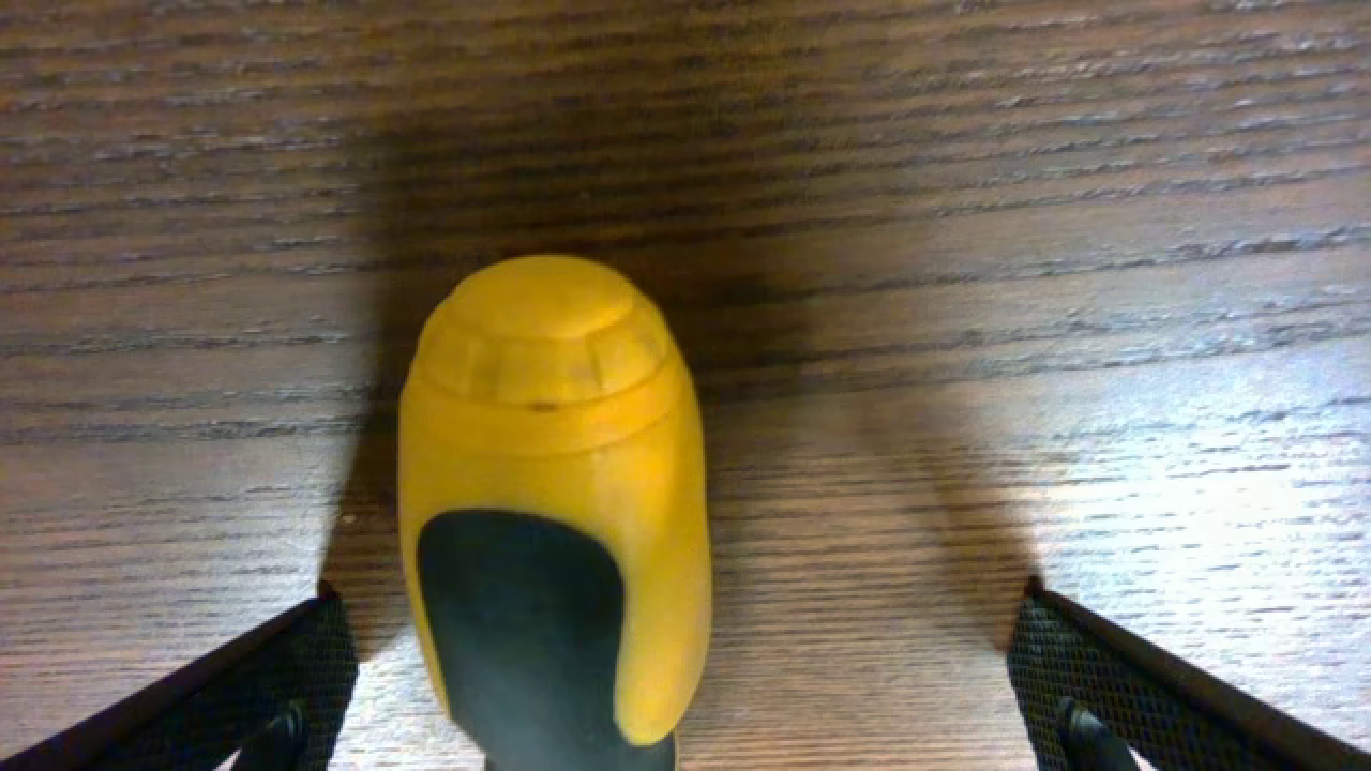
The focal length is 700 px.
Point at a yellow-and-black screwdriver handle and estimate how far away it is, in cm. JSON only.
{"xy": [553, 534], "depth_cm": 5.3}
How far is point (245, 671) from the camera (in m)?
0.073
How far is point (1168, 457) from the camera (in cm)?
8.5
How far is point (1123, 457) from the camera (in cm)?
8.5
